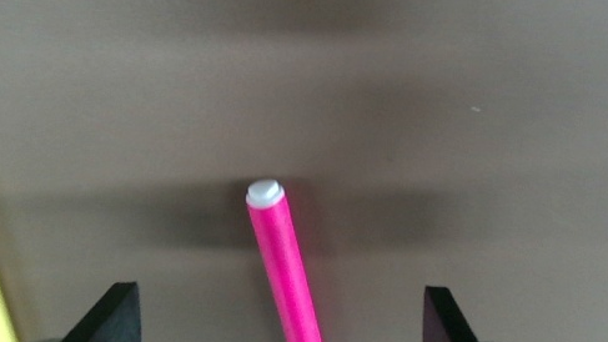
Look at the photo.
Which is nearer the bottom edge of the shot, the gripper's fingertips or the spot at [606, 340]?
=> The spot at [606, 340] is nearer the bottom of the shot than the gripper's fingertips.
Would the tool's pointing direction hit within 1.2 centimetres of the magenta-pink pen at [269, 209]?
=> Nope.
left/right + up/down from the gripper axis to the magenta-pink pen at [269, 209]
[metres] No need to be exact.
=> It's 0.01 metres left and 0.02 metres up.
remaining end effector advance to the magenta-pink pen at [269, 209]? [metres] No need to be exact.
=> Something like 0.03 metres.
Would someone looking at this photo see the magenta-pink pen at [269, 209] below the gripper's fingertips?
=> Nope.
